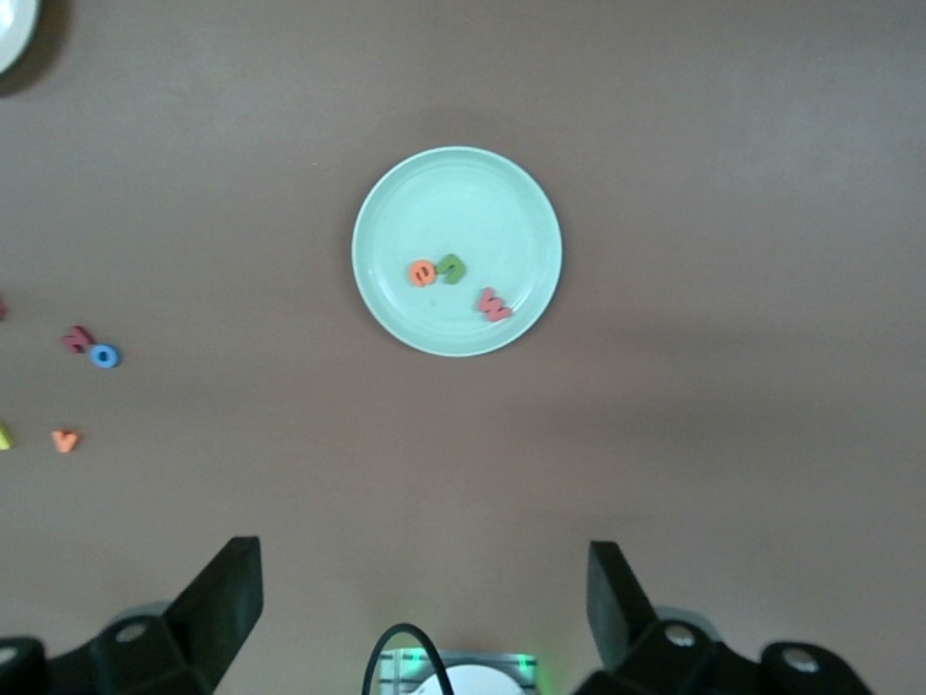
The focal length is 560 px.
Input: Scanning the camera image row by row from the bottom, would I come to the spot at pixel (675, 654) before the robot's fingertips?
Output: yes
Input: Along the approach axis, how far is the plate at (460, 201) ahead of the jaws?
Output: 39.2cm
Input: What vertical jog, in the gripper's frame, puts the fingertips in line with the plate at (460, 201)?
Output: up by 15.7cm
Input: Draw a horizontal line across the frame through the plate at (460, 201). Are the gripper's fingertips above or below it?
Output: below
